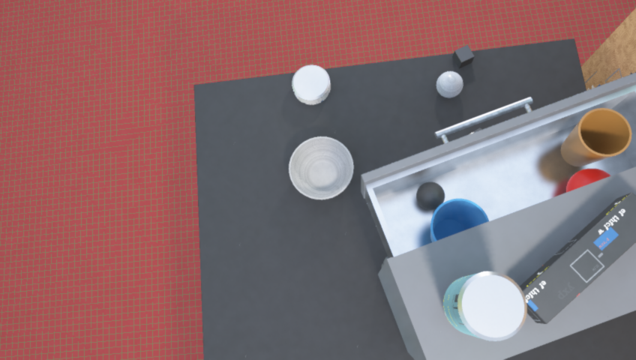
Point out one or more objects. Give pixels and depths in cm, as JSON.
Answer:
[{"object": "cube", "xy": [463, 56], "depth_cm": 112.4}, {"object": "can", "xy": [486, 306], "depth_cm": 55.5}, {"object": "ball", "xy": [430, 196], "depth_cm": 78.0}]

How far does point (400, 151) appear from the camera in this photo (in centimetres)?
111.9

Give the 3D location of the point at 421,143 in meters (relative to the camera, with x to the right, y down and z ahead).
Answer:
(0.226, -0.080, 1.120)

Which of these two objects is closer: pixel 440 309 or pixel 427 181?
pixel 440 309

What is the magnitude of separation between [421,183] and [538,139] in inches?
7.98

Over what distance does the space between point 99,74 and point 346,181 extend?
4.942ft

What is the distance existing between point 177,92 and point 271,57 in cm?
41.0

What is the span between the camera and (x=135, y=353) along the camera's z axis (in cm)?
186.2

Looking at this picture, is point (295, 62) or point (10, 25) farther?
point (10, 25)

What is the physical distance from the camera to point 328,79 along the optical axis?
113.7 centimetres

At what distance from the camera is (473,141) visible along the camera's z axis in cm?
72.1

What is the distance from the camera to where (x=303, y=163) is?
1.116 metres

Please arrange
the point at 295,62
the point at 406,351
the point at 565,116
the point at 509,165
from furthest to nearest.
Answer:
1. the point at 295,62
2. the point at 406,351
3. the point at 509,165
4. the point at 565,116

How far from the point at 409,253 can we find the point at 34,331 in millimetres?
1771

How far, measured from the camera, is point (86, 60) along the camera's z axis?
2161mm

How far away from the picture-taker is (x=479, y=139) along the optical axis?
28.38 inches

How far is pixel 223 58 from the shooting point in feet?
6.922

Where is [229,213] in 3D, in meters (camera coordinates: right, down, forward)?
(-0.195, 0.073, 1.119)
